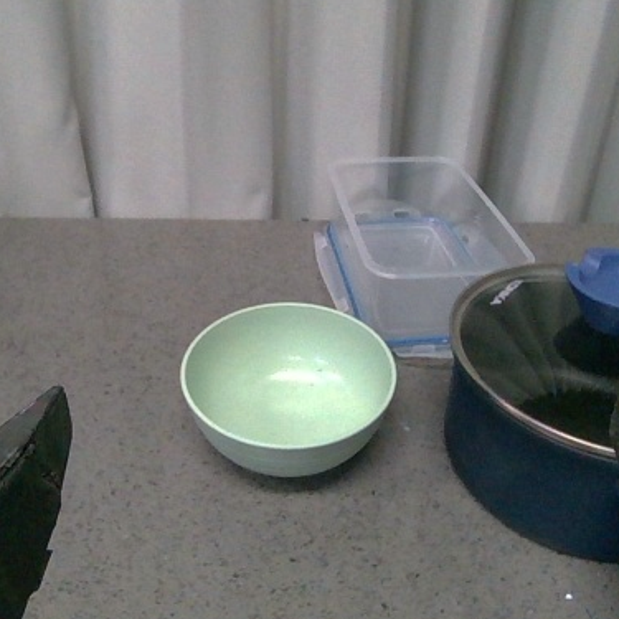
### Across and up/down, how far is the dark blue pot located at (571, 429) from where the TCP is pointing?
right by 134 millimetres and down by 159 millimetres

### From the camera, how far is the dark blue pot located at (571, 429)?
313 millimetres

